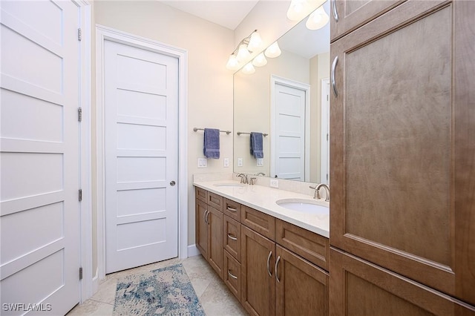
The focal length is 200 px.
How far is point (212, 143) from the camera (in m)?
2.439
